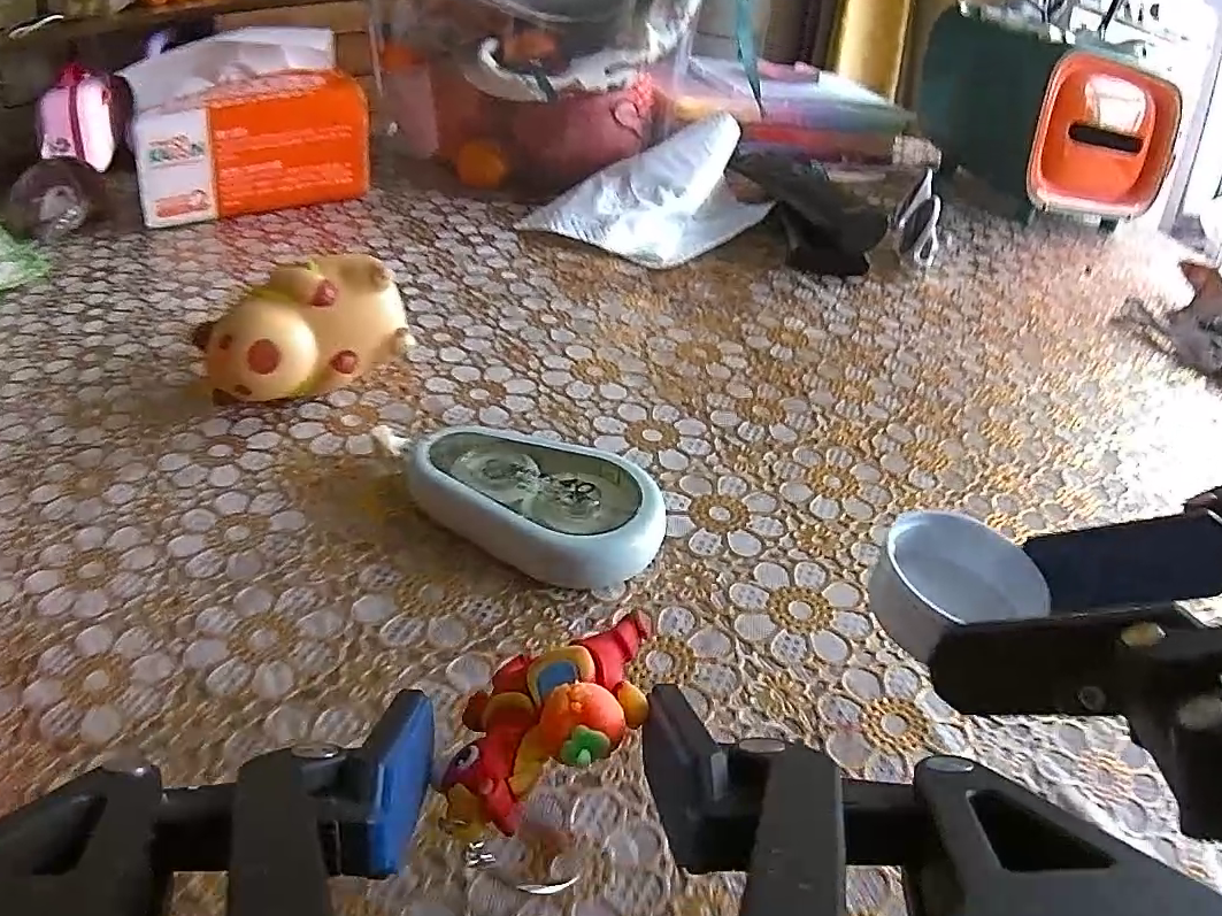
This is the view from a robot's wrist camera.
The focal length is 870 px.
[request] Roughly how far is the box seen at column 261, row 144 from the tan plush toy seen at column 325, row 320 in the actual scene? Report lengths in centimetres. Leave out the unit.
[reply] 20.0
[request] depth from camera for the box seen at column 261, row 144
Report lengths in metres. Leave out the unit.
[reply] 0.419
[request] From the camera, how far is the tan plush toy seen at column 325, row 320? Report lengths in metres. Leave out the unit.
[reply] 0.287
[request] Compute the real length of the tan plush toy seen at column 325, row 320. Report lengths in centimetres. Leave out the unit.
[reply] 7.3
